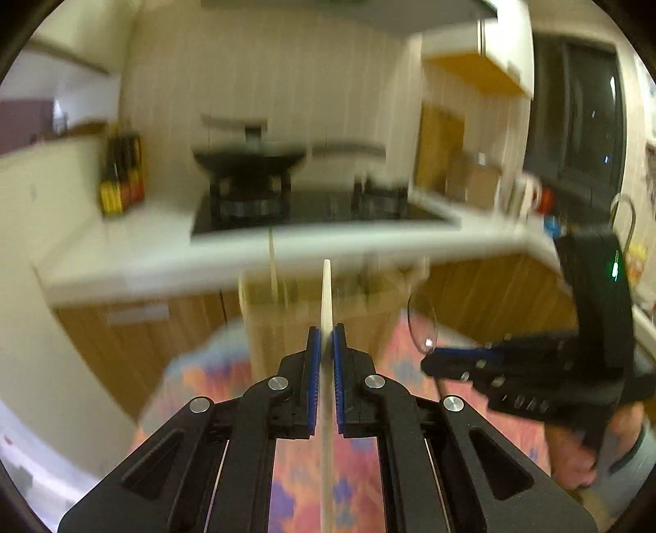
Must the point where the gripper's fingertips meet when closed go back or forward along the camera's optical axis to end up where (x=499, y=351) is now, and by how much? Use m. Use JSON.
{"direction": "forward", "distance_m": 0.020}

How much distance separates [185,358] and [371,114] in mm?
1072

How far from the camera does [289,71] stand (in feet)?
2.337

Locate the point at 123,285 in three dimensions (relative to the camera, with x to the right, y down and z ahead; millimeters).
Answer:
(-347, 24, 324)

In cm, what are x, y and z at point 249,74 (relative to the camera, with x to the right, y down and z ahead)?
(-28.3, -70.8, 66.8)

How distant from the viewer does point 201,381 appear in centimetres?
29.6

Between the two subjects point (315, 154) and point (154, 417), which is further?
point (315, 154)

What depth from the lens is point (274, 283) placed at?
0.290 metres

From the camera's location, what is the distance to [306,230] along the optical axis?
51.0 cm

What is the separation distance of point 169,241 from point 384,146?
3.143 feet

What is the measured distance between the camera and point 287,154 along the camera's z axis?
20.52 inches

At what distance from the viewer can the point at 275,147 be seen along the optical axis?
0.497m

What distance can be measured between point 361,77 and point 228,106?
1.788 feet

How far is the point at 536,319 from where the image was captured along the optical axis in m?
0.755

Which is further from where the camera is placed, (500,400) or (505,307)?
(505,307)

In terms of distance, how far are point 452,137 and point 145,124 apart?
1393 millimetres

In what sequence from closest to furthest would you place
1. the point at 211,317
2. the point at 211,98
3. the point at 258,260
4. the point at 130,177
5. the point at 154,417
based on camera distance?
the point at 154,417 < the point at 258,260 < the point at 211,317 < the point at 130,177 < the point at 211,98

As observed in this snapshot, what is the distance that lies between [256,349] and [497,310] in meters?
1.099

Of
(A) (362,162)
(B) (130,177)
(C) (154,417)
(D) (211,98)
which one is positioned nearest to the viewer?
(C) (154,417)

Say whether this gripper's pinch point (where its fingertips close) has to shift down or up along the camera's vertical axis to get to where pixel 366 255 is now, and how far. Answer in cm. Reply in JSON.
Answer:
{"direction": "up", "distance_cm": 6.7}

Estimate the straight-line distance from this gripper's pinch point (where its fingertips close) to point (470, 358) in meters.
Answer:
0.104

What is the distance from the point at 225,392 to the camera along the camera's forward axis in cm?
28.9

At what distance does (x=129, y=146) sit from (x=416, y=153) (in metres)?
1.200

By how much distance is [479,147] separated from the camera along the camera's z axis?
46.55 inches

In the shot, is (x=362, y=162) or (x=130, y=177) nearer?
(x=130, y=177)

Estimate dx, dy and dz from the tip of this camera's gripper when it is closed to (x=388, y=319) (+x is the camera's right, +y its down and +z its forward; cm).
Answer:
(7.1, 2.1, 15.8)

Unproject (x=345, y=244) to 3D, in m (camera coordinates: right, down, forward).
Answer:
(0.032, -0.051, 0.465)
